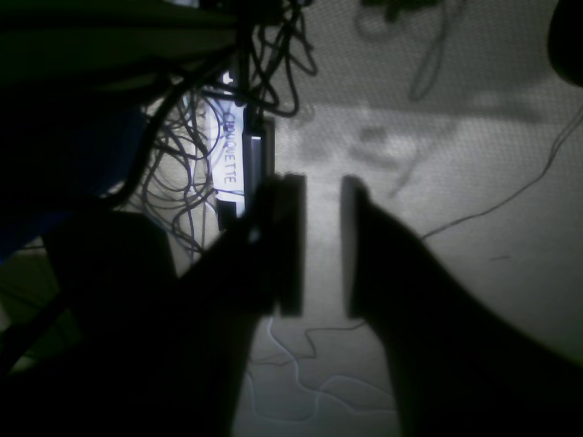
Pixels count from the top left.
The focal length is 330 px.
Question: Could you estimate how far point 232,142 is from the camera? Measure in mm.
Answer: ~668 millimetres.

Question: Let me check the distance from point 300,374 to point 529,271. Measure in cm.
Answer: ~67.4 centimetres.

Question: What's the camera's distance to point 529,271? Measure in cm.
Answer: ~73.4 centimetres.

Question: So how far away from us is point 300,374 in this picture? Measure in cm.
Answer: ~98.3 centimetres.

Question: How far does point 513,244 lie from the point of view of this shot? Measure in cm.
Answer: ~70.6 centimetres.

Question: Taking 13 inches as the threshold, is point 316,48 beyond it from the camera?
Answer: Yes.

